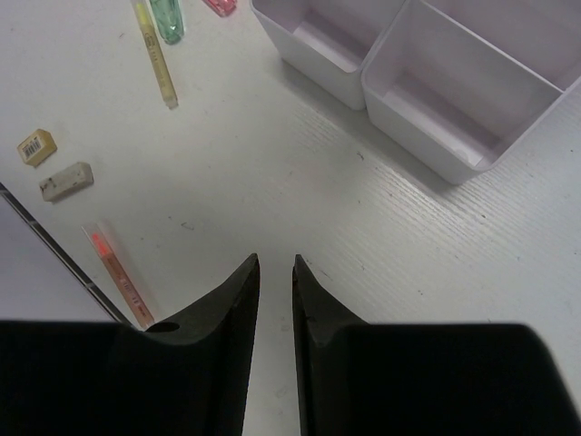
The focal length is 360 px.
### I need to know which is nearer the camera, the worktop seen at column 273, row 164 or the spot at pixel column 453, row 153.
the spot at pixel column 453, row 153

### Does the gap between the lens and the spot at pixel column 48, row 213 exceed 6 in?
yes

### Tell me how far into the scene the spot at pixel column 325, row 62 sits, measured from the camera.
8.9 in

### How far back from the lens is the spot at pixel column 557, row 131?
9.8 in

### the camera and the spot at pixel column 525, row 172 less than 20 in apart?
yes

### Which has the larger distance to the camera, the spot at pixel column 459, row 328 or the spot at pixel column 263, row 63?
the spot at pixel column 263, row 63

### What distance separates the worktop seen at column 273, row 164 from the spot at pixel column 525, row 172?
7.5 in

